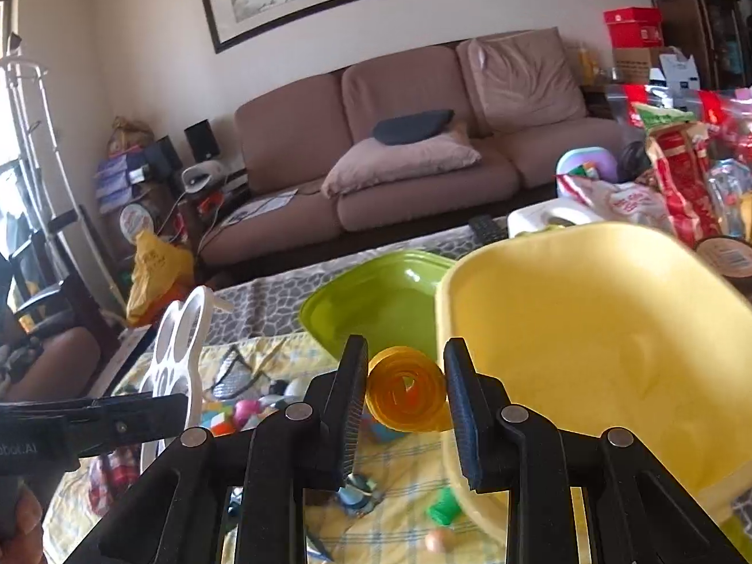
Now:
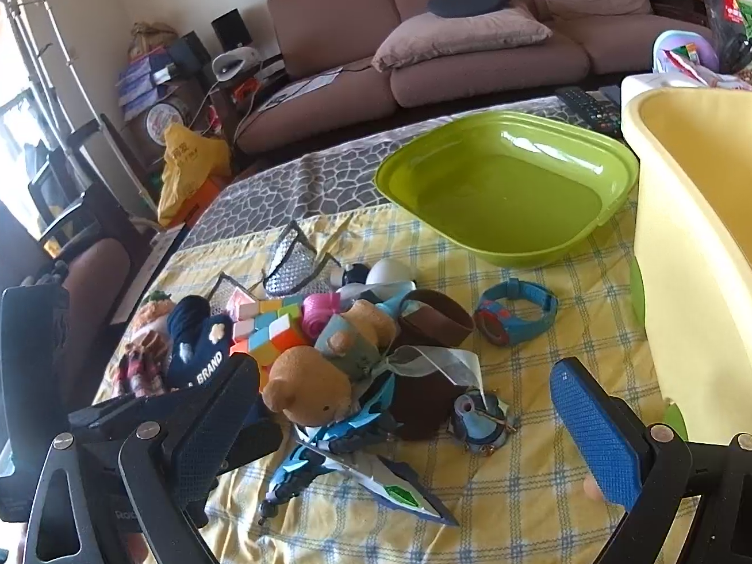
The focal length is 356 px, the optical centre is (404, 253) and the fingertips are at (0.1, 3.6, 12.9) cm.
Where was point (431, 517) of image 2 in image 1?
[317, 555]
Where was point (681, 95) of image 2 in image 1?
[508, 248]
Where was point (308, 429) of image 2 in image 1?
[234, 488]
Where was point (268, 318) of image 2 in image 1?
[212, 414]
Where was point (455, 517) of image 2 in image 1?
[332, 557]
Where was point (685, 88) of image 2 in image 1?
[519, 238]
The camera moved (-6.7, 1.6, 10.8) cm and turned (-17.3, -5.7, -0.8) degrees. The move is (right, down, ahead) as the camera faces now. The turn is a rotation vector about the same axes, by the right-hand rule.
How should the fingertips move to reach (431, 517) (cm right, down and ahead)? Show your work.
Match in image 1: (317, 555)
Lens distortion: too large to triangulate
Depth by eye ≈ 16.6 cm
Right of the camera ≈ 1.6 cm
Down from the camera ≈ 15.5 cm
From the fingertips = (right, down, depth) - fingertips = (1.6, 15.5, 16.6) - (0.1, 3.6, 12.9) = (1.5, 11.9, 3.7) cm
Between the fingers? no
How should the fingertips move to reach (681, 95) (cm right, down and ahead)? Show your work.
Match in image 1: (508, 248)
Lens distortion: too large to triangulate
Depth by eye ≈ 16.9 cm
Right of the camera ≈ 18.9 cm
Down from the camera ≈ -10.8 cm
From the fingertips = (right, down, depth) - fingertips = (18.9, -10.8, 16.9) - (0.1, 3.6, 12.9) = (18.8, -14.4, 4.0) cm
Between the fingers? no
